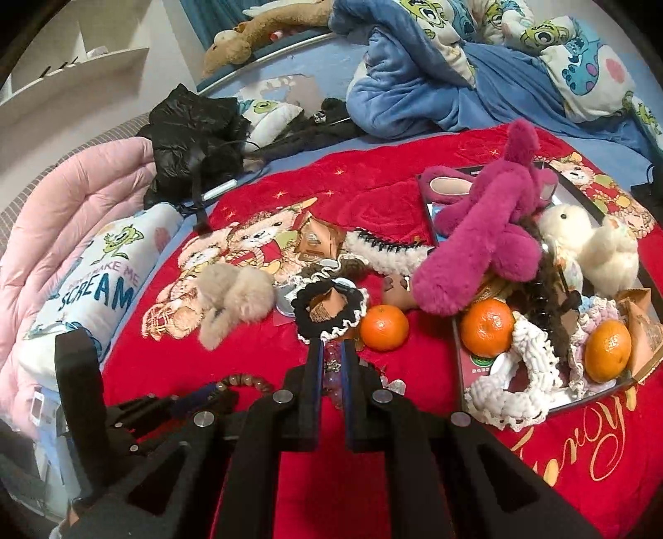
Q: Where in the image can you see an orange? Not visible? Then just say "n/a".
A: x=384, y=328
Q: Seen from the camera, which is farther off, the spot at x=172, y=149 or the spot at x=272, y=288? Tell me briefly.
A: I'd go with the spot at x=172, y=149.
